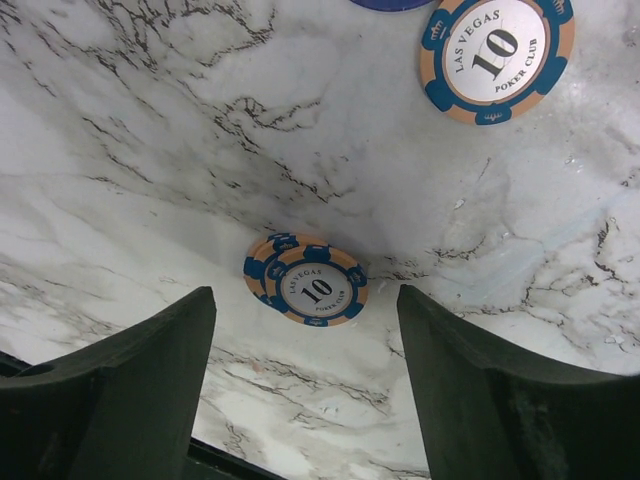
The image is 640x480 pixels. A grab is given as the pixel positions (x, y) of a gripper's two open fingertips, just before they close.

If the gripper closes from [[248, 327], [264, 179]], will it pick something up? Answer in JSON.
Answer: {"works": false, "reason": "slips"}

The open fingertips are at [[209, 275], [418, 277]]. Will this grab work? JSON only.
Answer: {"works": false, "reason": "slips"}

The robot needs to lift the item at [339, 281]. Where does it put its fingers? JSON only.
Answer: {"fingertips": [[306, 346], [315, 181]]}

